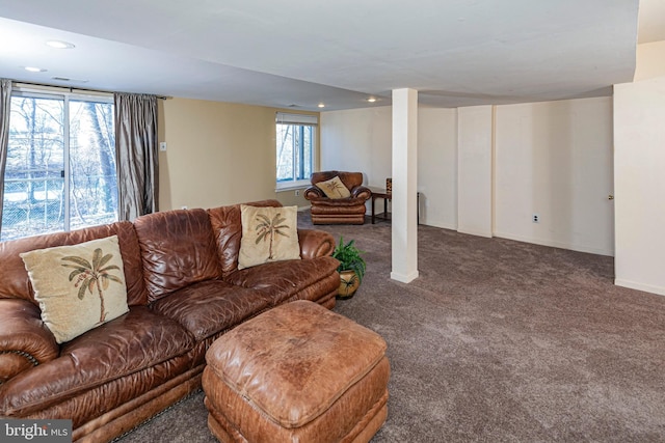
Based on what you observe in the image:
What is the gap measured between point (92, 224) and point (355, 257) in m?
3.79

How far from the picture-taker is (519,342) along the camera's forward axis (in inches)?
105

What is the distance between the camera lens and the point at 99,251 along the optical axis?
2131 mm

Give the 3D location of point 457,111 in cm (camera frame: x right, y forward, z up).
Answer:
(199, 604, 175)

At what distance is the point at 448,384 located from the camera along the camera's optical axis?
7.16 ft

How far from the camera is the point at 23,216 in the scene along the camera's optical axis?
4.59 meters

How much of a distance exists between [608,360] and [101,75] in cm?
507

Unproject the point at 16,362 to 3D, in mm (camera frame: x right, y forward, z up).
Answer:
(-1290, 1551, -576)

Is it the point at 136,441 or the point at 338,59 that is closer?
the point at 136,441

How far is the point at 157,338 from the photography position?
6.13 feet

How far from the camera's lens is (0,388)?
1500mm

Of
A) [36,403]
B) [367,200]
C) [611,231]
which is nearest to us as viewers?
[36,403]

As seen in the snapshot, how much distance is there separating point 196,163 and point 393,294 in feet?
13.6

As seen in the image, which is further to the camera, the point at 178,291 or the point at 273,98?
the point at 273,98

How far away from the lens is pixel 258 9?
5.49 feet

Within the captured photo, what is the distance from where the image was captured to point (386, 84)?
350 centimetres

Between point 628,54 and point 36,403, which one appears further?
point 628,54

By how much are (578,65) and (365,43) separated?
68.0 inches

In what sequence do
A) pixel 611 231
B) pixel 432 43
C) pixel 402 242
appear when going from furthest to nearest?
1. pixel 611 231
2. pixel 402 242
3. pixel 432 43

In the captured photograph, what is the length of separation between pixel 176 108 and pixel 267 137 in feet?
6.07

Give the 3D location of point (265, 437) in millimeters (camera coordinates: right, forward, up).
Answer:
(-257, 1459, -829)

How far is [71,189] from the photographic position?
16.2 ft

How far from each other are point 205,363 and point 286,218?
140 centimetres
